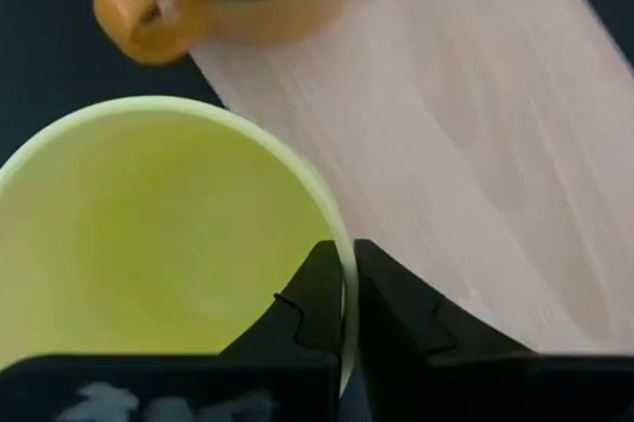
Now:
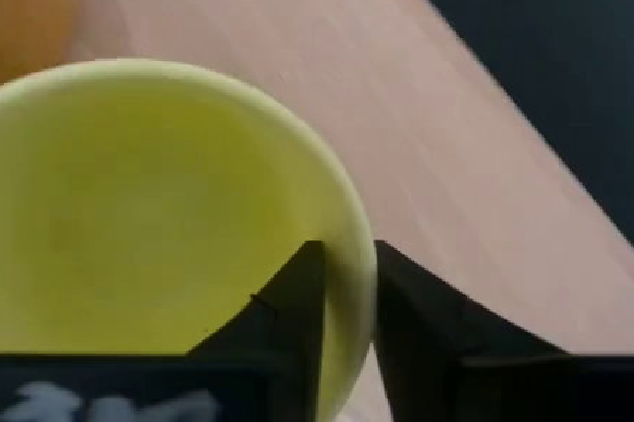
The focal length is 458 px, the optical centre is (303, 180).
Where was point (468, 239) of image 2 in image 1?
[586, 181]
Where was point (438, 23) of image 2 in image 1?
[585, 25]
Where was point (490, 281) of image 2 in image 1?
[600, 216]
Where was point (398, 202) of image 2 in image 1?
[537, 144]
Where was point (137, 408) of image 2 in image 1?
on the gripper
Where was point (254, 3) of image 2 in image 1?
out of view
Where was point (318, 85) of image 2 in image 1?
[493, 55]
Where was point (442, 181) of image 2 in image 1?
[572, 135]
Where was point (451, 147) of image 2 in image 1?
[582, 112]
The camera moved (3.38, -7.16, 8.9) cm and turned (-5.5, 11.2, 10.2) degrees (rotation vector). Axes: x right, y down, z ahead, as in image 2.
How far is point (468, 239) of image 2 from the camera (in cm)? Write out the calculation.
In image 1: (586, 181)
Lens distortion: small
With the camera's turn undone = (586, 181) rotated by (5.5, -11.2, -10.2) degrees = (469, 100)
Shift in y = 100 − 239 = -139 px
Pixels from centre = 100 − 180 = -80 px
Depth = (focal length × move down − pixels from centre × move ahead) / shift = (458 × (-7.16) − (-80) × 8.9) / (-139) = (-3279.28 − (-712)) / (-139) = -2567.28 / (-139) = 18.5 cm
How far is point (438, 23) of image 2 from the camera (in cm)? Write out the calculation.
In image 1: (585, 25)
Lens distortion: small
With the camera's turn undone = (585, 25) rotated by (5.5, -11.2, -10.2) degrees = (450, -48)
Shift in y = -48 − 23 = -71 px
Pixels from centre = -48 − 180 = -228 px
Depth = (focal length × move down − pixels from centre × move ahead) / shift = (458 × (-7.16) − (-228) × 8.9) / (-71) = (-3279.28 − (-2029.2)) / (-71) = -1250.08 / (-71) = 17.6 cm
